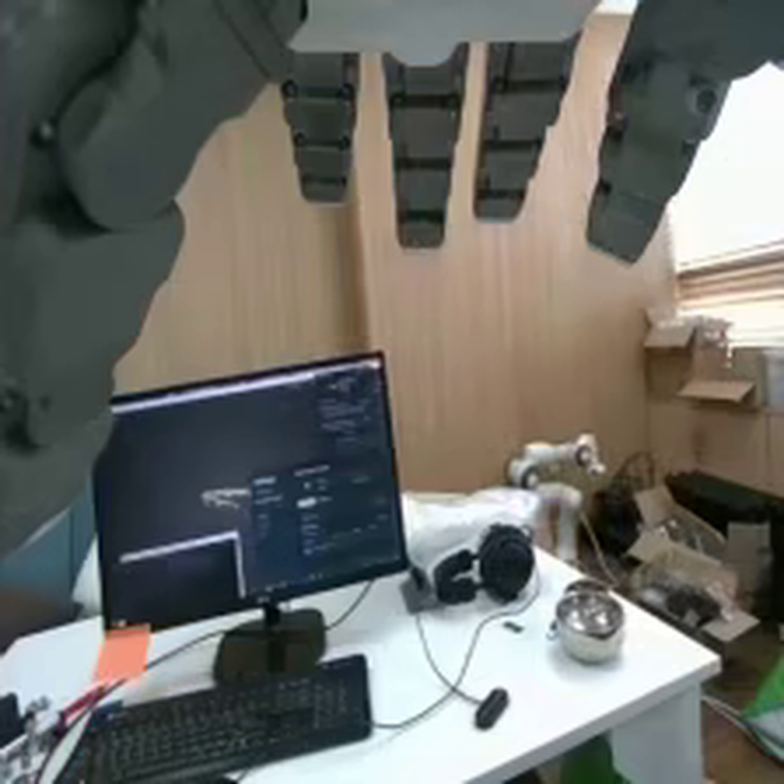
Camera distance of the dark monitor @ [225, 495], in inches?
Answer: Approximately 34.5 inches
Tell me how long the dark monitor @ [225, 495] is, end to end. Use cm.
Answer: Approximately 52.7 centimetres
